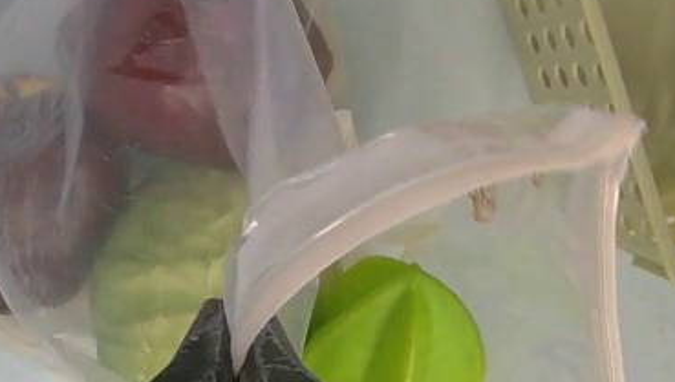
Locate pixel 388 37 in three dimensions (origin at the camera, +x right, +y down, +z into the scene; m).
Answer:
(0.020, -0.064, 0.337)

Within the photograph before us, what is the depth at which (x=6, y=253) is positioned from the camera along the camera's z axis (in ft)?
0.84

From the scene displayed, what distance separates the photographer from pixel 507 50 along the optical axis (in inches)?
13.73

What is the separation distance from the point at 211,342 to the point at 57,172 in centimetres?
16.7

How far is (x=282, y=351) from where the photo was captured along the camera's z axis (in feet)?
0.38

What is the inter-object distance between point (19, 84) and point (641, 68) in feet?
0.85

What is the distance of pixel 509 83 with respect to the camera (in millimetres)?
350

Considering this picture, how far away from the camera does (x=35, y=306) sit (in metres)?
0.26

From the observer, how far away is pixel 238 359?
0.11 m

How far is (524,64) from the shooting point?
1.118ft

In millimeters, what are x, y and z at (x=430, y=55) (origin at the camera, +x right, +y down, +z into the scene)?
(38, -57, 342)

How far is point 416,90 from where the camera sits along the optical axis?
0.34 meters
